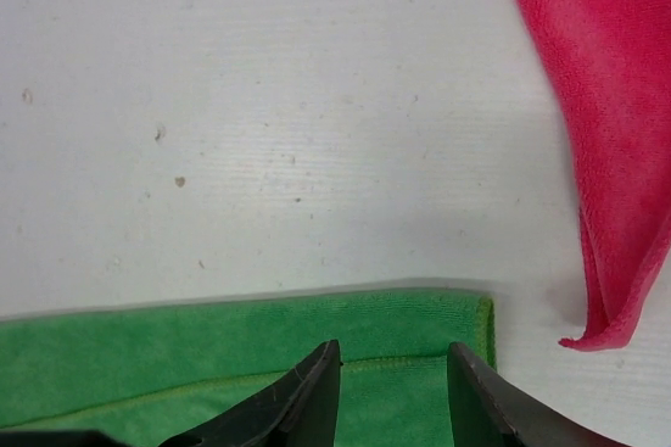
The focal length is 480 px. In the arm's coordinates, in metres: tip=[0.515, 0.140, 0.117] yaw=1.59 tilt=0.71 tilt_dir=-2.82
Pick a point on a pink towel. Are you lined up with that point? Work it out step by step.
Pink towel: pixel (664, 79)
Going straight down, the gripper lands at: (444, 293)
Gap right in the picture ≈ 0.088 m
Gap up in the picture ≈ 0.091 m
Picture right, in the arm's axes = (cos(yaw), sin(yaw)) = (cos(1.59), sin(1.59)) = (-0.019, 1.000)
Picture up, in the arm's axes = (-sin(yaw), cos(yaw)) = (-1.000, -0.019)
Move = gap right * picture right + gap up * picture up = 0.088 * (-0.019, 1.000) + 0.091 * (-1.000, -0.019) = (-0.093, 0.086) m
Target = tip + move = (0.515, 0.140) + (-0.093, 0.086) = (0.422, 0.226) m
Distance to move = sqrt((-0.093)^2 + 0.086^2) = 0.127 m
Lined up (within 0.02 m)? 0.127 >= 0.02, so no
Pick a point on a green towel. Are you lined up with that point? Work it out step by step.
Green towel: pixel (139, 375)
Going straight down, the gripper lands at: (444, 293)
Gap right in the picture ≈ -0.194 m
Gap up in the picture ≈ -0.063 m
Picture right, in the arm's axes = (cos(yaw), sin(yaw)) = (cos(1.59), sin(1.59)) = (-0.019, 1.000)
Picture up, in the arm's axes = (-sin(yaw), cos(yaw)) = (-1.000, -0.019)
Move = gap right * picture right + gap up * picture up = -0.194 * (-0.019, 1.000) + (-0.063) * (-1.000, -0.019) = (0.067, -0.193) m
Target = tip + move = (0.515, 0.140) + (0.067, -0.193) = (0.582, -0.053) m
Distance to move = sqrt(0.067^2 + (-0.193)^2) = 0.204 m
Lined up (within 0.02 m)? 0.204 >= 0.02, so no
